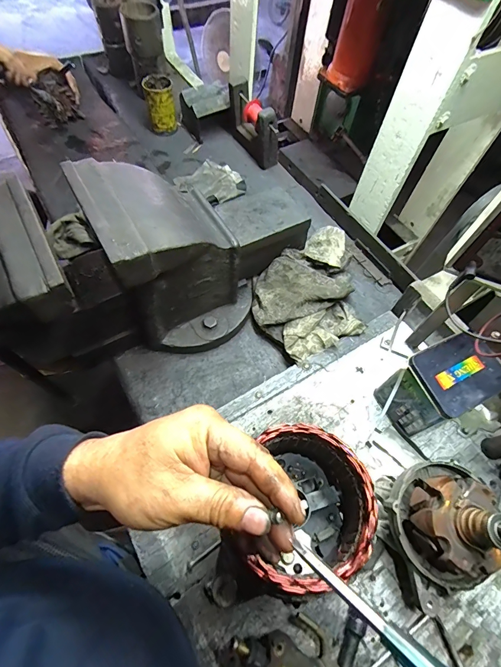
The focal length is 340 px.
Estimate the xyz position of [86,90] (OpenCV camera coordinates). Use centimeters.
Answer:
(-51.4, -76.3, 106.3)

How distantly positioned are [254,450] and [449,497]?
0.32 meters

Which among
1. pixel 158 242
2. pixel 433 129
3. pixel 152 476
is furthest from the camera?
pixel 433 129

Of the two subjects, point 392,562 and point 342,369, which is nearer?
point 392,562

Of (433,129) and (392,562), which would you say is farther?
(433,129)

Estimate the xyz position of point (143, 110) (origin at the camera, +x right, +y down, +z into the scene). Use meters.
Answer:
(-0.308, -0.642, 0.973)

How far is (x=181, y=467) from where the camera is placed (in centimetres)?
20.9

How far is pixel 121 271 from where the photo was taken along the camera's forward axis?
39.5 centimetres

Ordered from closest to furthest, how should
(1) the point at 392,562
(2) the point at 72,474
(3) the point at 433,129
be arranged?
(2) the point at 72,474 → (1) the point at 392,562 → (3) the point at 433,129

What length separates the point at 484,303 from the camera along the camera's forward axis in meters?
1.10

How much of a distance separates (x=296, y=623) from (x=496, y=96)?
97.6cm

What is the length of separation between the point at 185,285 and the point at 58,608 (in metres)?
0.39

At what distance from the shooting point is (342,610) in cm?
43.7

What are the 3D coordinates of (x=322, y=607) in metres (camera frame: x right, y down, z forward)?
(0.093, 0.354, 0.436)

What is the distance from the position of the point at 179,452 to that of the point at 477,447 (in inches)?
21.12

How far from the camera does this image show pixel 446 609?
0.44m

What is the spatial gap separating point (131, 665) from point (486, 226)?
49.6cm

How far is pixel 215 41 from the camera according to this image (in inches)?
79.67

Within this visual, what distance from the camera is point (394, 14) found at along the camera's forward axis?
76.2 cm

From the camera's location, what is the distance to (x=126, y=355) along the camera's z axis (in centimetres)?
60.6

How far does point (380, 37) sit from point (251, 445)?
1.03m

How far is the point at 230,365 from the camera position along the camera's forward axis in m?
0.63

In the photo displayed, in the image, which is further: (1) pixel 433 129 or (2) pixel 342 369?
(1) pixel 433 129
